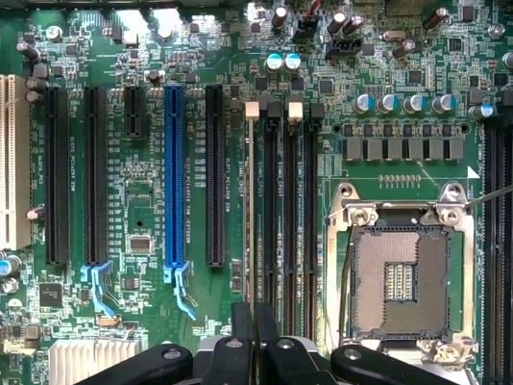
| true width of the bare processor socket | 50 millimeters. |
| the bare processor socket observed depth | 194 millimeters. |
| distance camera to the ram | 194 millimeters. |
